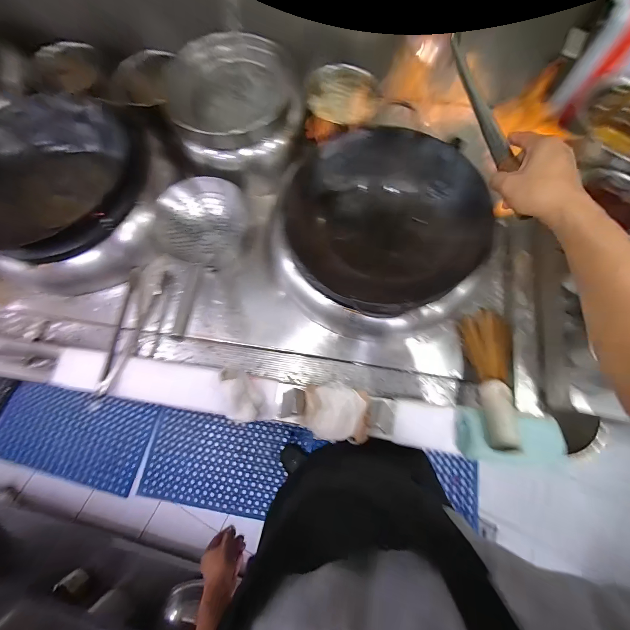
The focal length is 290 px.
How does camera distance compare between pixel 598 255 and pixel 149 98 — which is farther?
pixel 149 98

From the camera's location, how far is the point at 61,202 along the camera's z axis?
772 mm

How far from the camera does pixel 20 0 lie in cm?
81.6

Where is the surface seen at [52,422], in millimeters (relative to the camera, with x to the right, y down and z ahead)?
(-1324, 541, 1443)

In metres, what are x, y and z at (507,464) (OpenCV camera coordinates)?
(0.666, 0.518, 0.990)

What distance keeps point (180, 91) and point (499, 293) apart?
93.3 centimetres

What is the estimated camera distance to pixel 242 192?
775 mm

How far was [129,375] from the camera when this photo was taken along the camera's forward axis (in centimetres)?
67.3

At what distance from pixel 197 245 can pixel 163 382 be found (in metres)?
0.359

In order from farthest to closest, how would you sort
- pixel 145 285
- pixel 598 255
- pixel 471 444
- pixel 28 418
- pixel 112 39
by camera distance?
pixel 28 418 → pixel 112 39 → pixel 145 285 → pixel 471 444 → pixel 598 255

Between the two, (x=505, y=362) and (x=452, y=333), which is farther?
(x=452, y=333)

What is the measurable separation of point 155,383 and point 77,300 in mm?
369

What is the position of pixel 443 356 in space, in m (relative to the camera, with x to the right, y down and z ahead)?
(0.316, 0.103, 0.704)

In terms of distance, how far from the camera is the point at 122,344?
27.39 inches

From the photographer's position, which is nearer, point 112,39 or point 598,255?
point 598,255

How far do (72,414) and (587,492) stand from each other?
2070 mm

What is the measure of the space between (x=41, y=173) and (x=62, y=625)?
1231mm

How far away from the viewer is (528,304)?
687mm

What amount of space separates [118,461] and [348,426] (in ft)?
4.362

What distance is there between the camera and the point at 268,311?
43.10 inches

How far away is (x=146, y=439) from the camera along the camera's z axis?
1.379 metres

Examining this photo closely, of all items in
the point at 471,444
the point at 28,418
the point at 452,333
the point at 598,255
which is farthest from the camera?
the point at 28,418

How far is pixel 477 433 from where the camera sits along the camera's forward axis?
573 mm
